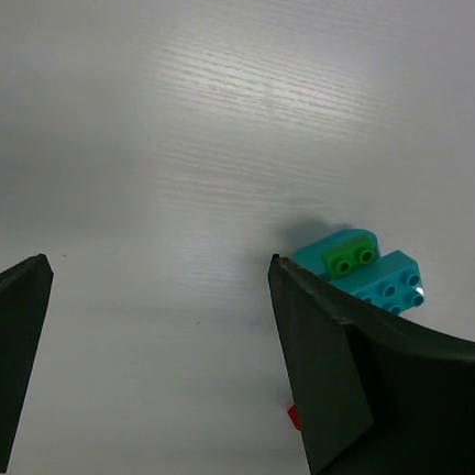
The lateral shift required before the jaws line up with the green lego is 5 inches to the right.
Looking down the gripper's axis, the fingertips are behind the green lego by 3 inches.
